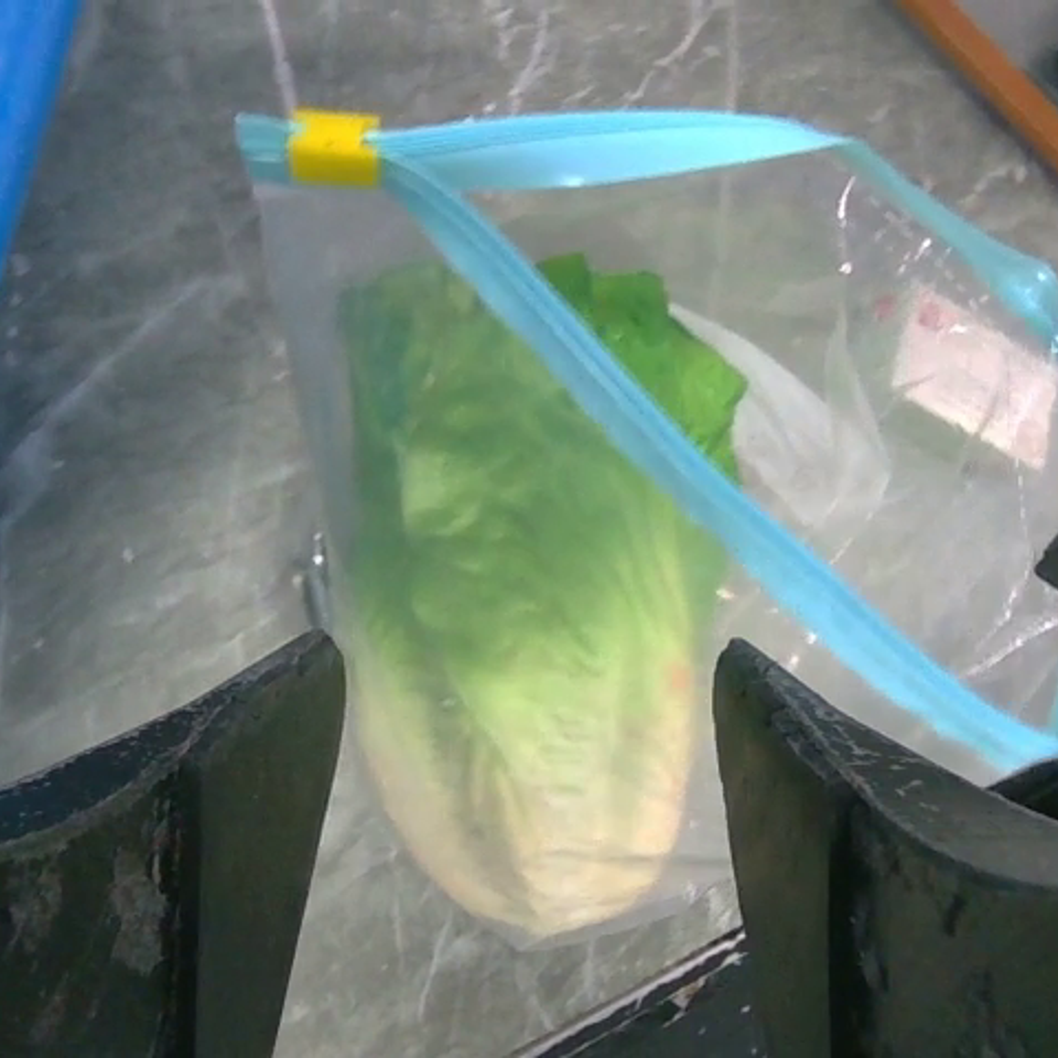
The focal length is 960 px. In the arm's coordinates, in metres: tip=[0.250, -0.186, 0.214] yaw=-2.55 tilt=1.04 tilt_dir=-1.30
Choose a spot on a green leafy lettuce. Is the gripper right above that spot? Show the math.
Green leafy lettuce: pixel (530, 574)
Where the gripper would land: (269, 619)
Gap right in the picture ≈ 0.032 m
Gap up in the picture ≈ 0.013 m
Picture right, in the arm's axes = (cos(yaw), sin(yaw)) = (cos(-2.55), sin(-2.55)) = (-0.830, -0.558)
Picture up, in the arm's axes = (-sin(yaw), cos(yaw)) = (0.558, -0.830)
Move = gap right × picture right + gap up × picture up = 0.032 × (-0.830, -0.558) + 0.013 × (0.558, -0.830) = (-0.019, -0.029) m
Goal = tip + move = (0.250, -0.186) + (-0.019, -0.029) = (0.231, -0.215) m
Distance to move = √((-0.019)² + (-0.029)²) = 0.035 m
Lined up (within 0.02 m)? 0.035 ≥ 0.02, so no
